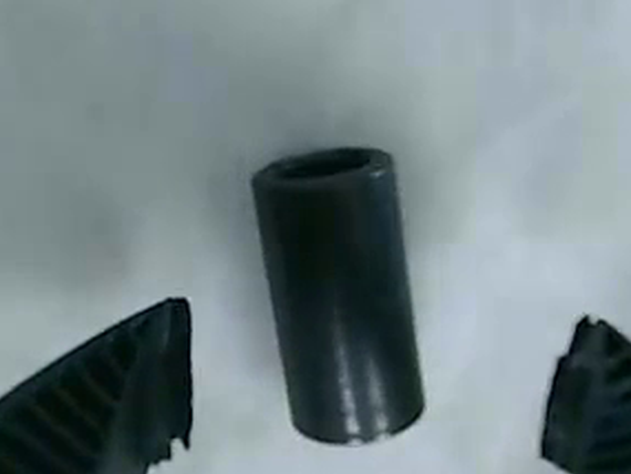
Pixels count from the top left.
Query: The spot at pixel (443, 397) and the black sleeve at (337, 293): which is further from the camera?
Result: spot at pixel (443, 397)
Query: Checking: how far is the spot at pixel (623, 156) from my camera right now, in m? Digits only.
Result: 0.149
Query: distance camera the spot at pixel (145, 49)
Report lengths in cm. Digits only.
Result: 12.6
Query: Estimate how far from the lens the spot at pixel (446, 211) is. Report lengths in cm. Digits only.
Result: 14.4
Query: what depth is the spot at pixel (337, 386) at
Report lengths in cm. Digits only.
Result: 12.8
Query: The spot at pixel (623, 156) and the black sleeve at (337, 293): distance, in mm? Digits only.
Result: 52
